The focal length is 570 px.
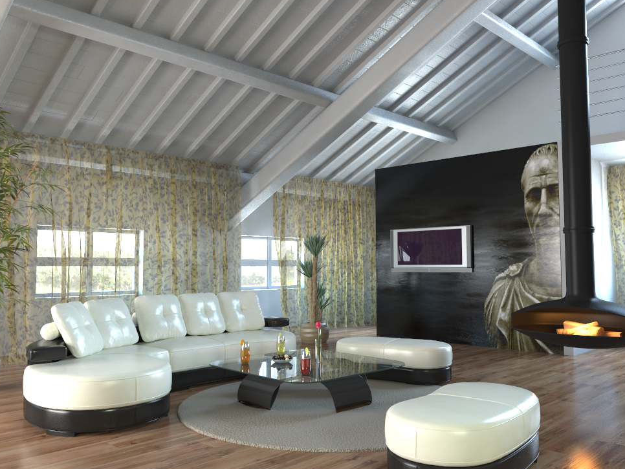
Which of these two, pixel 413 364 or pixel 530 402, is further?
pixel 413 364

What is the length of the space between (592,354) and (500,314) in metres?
1.16

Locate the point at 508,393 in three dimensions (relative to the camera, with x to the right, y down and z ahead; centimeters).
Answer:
(107, 87, 316)

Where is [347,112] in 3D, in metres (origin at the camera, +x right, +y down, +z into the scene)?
(0.45, -1.57, 7.39)

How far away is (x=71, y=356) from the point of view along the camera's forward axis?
14.4 feet

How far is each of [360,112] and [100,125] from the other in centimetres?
323

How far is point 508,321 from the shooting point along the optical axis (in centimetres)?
744

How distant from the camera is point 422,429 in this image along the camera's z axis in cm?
263

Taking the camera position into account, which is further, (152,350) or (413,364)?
(413,364)

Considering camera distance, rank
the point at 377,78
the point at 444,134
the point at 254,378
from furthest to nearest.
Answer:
1. the point at 444,134
2. the point at 377,78
3. the point at 254,378

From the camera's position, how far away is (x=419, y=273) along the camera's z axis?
8406 mm

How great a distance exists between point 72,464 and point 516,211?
6.04 m

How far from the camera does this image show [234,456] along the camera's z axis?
322 centimetres

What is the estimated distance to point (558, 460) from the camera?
314 centimetres

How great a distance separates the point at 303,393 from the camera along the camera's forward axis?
15.6ft

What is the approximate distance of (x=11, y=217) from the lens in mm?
11205

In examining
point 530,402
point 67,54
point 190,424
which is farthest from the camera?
point 67,54

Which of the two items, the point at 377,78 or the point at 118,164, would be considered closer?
the point at 377,78

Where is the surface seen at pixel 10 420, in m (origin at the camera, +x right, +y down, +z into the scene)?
(-2.09, 1.29, 3.98)

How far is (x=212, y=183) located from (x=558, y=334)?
9435 millimetres

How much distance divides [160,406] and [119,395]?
13.8 inches

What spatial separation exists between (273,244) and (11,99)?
205 inches

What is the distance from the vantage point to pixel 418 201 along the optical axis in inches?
333
